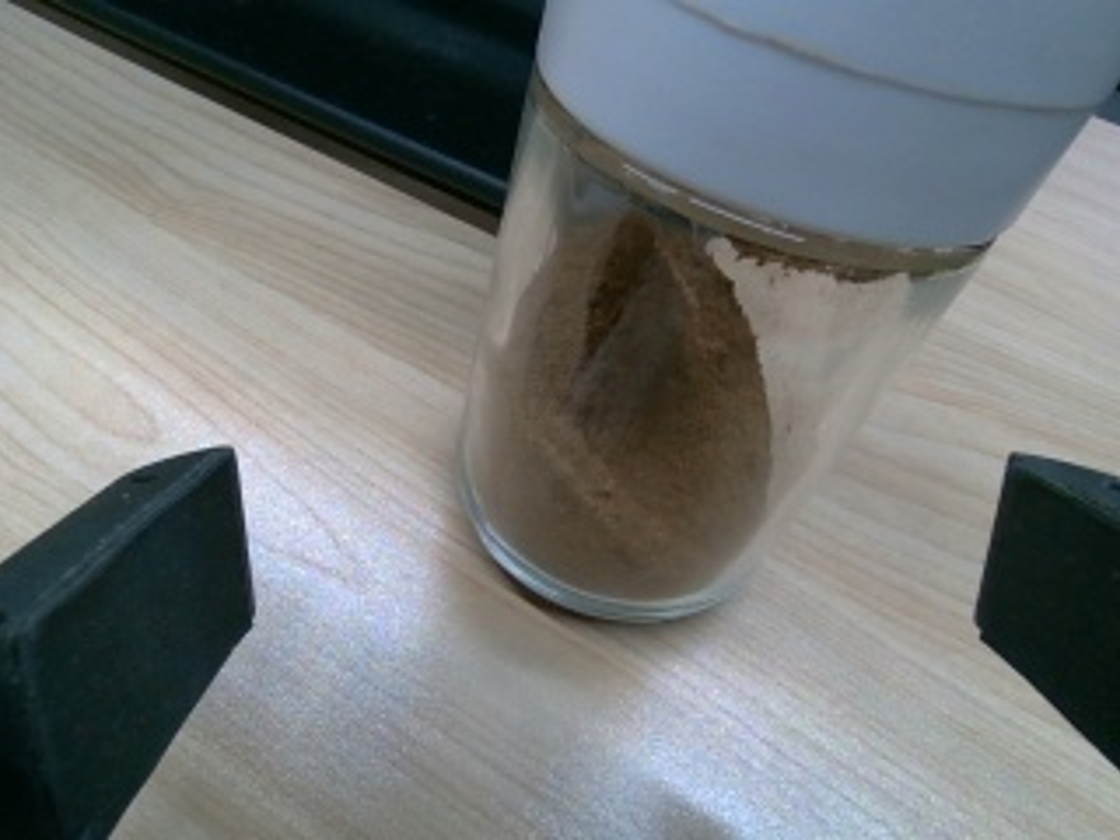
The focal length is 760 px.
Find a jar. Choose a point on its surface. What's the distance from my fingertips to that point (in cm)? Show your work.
Where the fingertips would meet: pixel (604, 478), depth ≈ 11.2 cm
Jar: pixel (743, 236), depth ≈ 7.5 cm
Forward = object depth − fingertip depth = 7.5 − 11.2 = -3.7 cm
Right of the fingertips ≈ 1.1 cm
Down from the fingertips ≈ -2.7 cm
Straight-line distance = √(forward² + right² + down²) = √((-3.7)² + 1.1² + (-2.7)²) = 4.7 cm
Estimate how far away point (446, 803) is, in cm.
10.8
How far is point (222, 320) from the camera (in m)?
0.166
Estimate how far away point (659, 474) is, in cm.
10.3
